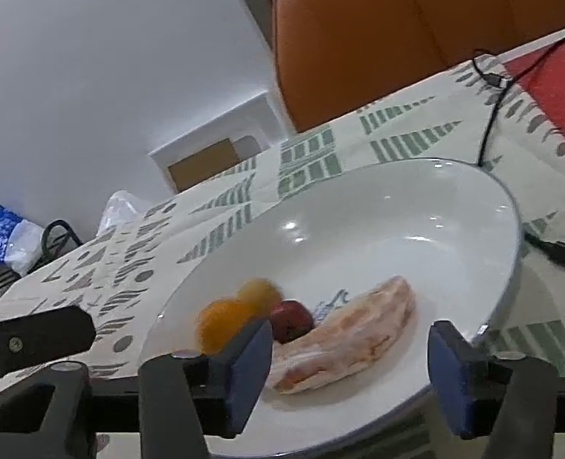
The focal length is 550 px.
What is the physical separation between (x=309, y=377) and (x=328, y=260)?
99 millimetres

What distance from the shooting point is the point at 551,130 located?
0.301 meters

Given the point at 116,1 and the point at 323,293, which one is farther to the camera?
the point at 116,1

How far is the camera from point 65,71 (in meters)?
1.739

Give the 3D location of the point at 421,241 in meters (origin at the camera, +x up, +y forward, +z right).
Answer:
(-0.006, 0.289, 0.073)

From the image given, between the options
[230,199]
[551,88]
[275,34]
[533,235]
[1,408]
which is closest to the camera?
[1,408]

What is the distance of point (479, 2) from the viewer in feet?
2.348

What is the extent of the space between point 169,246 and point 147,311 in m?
0.097

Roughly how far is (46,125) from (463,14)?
1.567m

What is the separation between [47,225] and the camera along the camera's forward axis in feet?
6.621

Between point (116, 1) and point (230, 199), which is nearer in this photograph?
point (230, 199)

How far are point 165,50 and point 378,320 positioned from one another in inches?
64.26

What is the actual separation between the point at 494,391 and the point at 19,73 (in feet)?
6.566

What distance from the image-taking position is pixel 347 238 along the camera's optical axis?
12.78 inches

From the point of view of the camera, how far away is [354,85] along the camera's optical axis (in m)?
0.731

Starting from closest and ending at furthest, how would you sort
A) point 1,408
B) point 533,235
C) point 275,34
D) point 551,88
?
point 1,408 → point 533,235 → point 551,88 → point 275,34

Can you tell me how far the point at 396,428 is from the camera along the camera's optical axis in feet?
0.699

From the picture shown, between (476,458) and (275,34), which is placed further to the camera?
(275,34)

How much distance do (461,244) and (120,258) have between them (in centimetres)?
37.5

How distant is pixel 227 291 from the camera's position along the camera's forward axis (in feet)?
1.081

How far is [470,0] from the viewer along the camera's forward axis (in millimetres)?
719

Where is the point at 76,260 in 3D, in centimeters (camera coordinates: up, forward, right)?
(-3.8, 62.1, -24.3)

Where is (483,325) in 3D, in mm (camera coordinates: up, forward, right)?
(-34, 183, 69)
